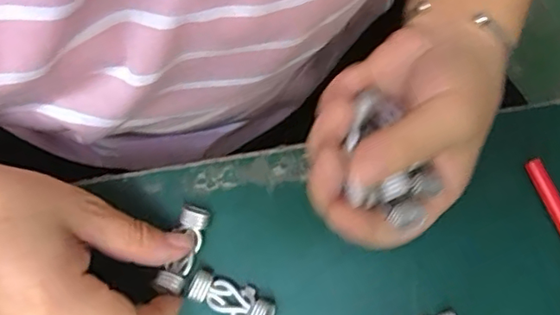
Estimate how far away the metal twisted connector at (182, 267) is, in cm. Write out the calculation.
Opposite edges: (199, 206), (165, 293)
Actual size ~ 4.9 cm
Size in the image = sqrt((199 - 165)**2 + (293 - 206)**2) = 93 px
Focal length ~ 540 px
Depth = focal length * actual size / size in the image = 540 * 4.9 / 93 = 28.5 cm
